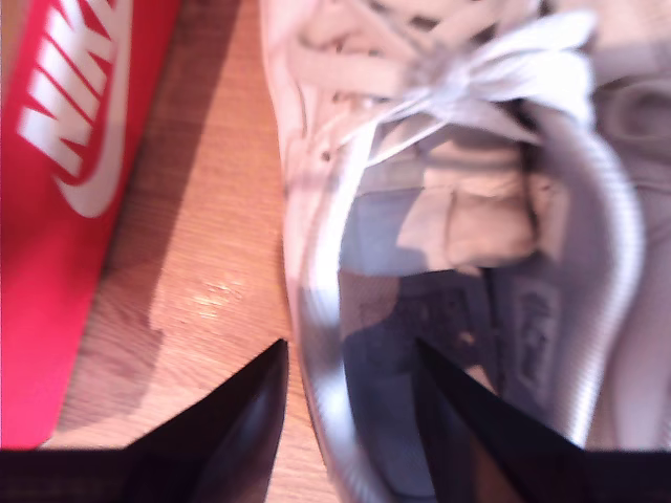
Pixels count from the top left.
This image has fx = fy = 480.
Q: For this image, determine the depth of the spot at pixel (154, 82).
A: 20.6 centimeters
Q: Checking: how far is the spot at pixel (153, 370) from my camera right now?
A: 21.8 centimeters
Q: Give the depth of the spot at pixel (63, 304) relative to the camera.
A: 19.2 centimeters
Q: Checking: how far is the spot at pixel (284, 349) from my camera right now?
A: 12.3 centimeters
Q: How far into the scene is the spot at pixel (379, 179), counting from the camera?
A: 16.1 centimeters
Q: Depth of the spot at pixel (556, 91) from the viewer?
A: 13.3 centimeters
